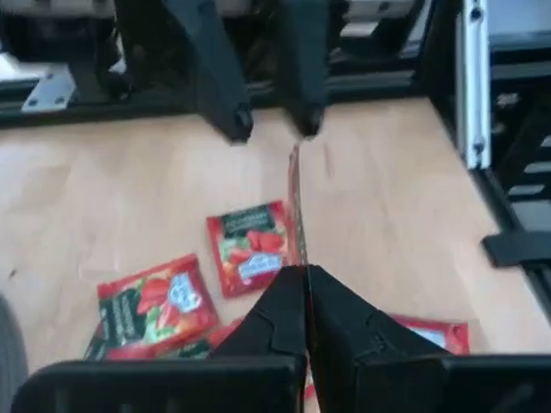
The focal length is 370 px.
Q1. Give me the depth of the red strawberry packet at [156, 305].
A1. 10.2 inches from the camera.

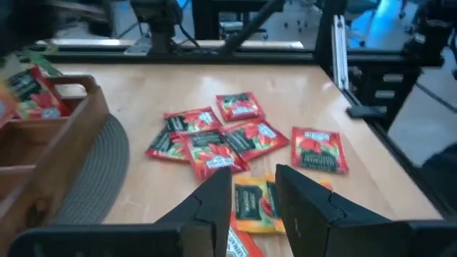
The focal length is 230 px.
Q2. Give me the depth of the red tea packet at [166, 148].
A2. 11.5 inches from the camera.

